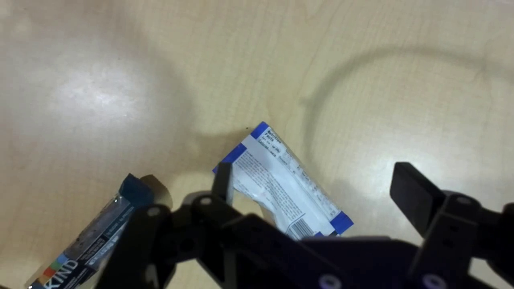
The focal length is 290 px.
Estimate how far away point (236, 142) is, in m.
0.303
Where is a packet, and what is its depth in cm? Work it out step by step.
Position in the image: (281, 181)
Endpoints: (266, 208), (307, 173)
Apparent span = √((307 − 266)² + (208 − 173)²) = 54 px
True span ≈ 5.3 cm
Distance = focal length × true span / apparent span = 290 × 5.3 / 54 = 28.5 cm
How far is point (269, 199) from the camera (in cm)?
27.7
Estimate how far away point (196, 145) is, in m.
0.304
